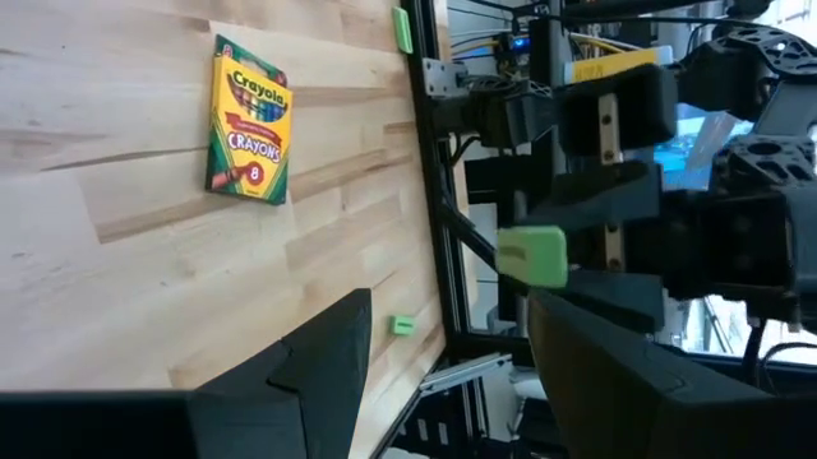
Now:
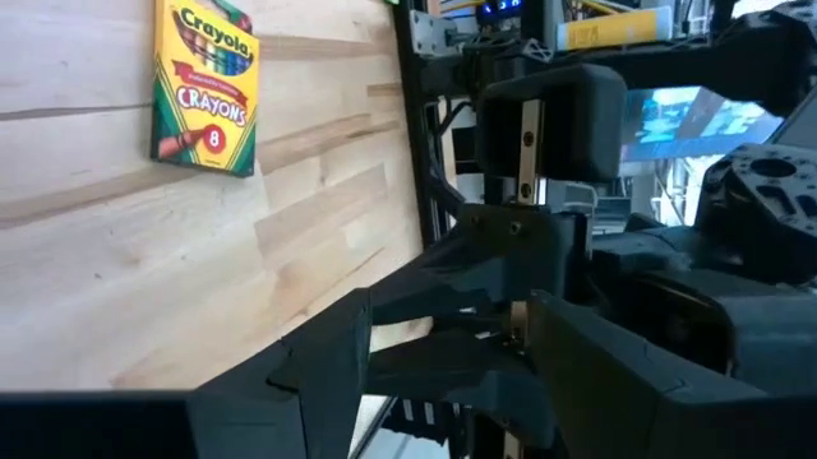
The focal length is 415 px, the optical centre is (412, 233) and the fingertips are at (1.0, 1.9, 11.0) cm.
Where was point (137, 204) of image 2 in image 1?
[194, 227]
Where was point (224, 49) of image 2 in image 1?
[264, 100]
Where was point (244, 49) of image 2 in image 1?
[280, 99]
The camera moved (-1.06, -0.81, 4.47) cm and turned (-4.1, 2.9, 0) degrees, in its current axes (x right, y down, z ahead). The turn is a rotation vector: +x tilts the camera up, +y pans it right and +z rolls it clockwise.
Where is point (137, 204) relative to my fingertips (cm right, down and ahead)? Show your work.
In image 1: (194, 227)
Lens distortion: small
Without the rotation = (194, 227) rotated by (4.1, -2.9, 0) degrees = (166, 197)
Shift in x = 166 − 137 = 29 px
Pixels from centre = 166 − 412 = -246 px
Depth = (focal length × move right − pixels from centre × move ahead) / shift = (415 × (-1.06) − (-246) × 4.47) / 29 = (-439.9 − (-1099.62)) / 29 = 659.72 / 29 = 22.7 cm
Right of the camera ≈ -15.2 cm
Down from the camera ≈ -1.6 cm
Offset = (right, down, depth) − fingertips = (-15.2, -1.6, 22.7) − (1.0, 1.9, 11.0) = (-16.2, -3.5, 11.7) cm
If I closed now, would that point be between the fingertips? no
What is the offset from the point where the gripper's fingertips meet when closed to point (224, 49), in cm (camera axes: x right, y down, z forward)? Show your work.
In image 1: (264, 100)
Lens distortion: small, but there's too little parallax to triangulate reliably
Estimated depth ≈ 26.1 cm
Right of the camera ≈ -12.0 cm
Down from the camera ≈ -11.7 cm
Offset = (right, down, depth) − fingertips = (-12.0, -11.7, 26.1) − (1.0, 1.9, 11.0) = (-13.0, -13.6, 15.1) cm
If I closed now, would that point be between the fingertips? no
